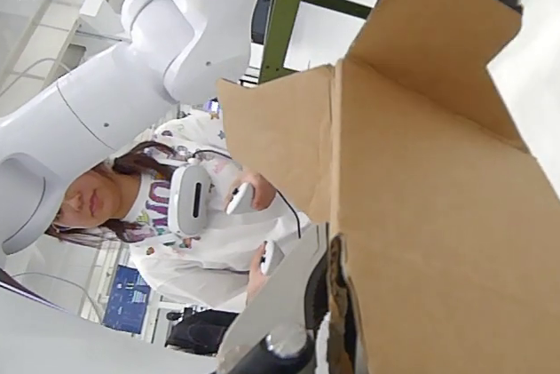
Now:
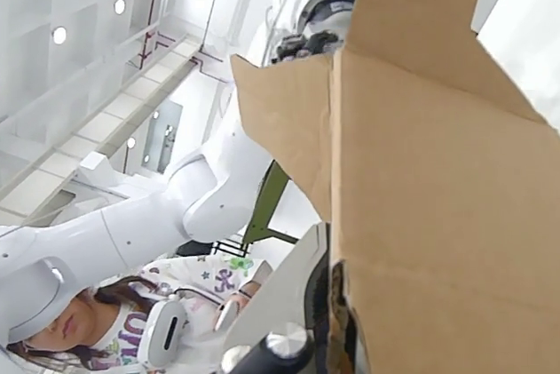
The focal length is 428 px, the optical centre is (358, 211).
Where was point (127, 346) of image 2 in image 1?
[157, 216]
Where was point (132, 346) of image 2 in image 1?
[162, 215]
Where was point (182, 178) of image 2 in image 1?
[147, 22]
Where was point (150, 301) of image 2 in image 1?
[170, 168]
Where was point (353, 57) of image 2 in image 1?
moved
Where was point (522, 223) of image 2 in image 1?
moved
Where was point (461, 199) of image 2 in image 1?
moved
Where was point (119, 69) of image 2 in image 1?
out of view
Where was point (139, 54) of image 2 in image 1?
out of view
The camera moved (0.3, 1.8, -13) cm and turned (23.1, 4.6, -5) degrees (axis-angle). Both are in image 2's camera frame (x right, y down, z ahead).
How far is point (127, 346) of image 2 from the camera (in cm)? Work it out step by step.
In image 1: (157, 216)
Lens distortion: too large to triangulate
Estimated depth ≈ 91.5 cm
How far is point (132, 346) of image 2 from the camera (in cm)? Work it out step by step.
In image 1: (162, 215)
Lens distortion: too large to triangulate
Estimated depth ≈ 91.6 cm
